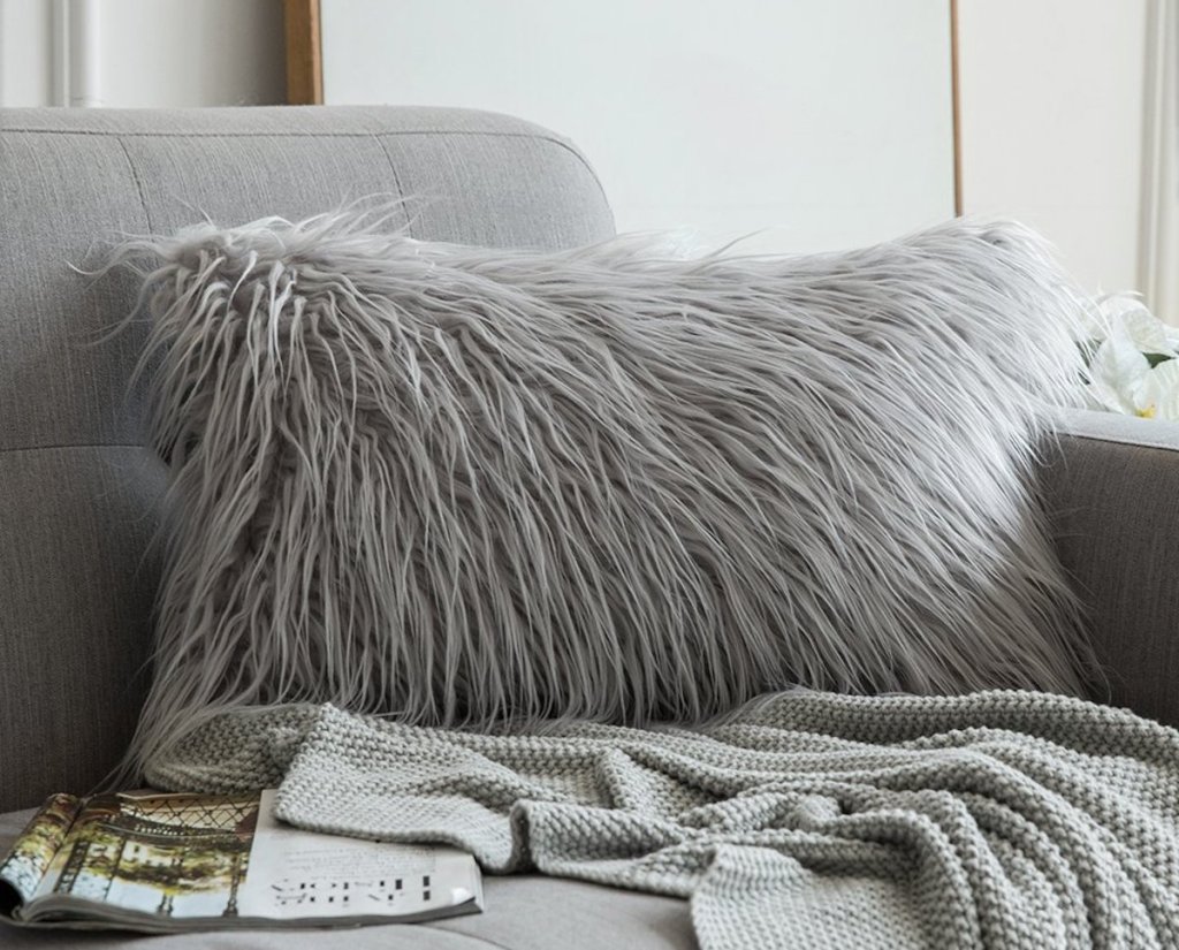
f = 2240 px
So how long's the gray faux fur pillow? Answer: 1.7 feet.
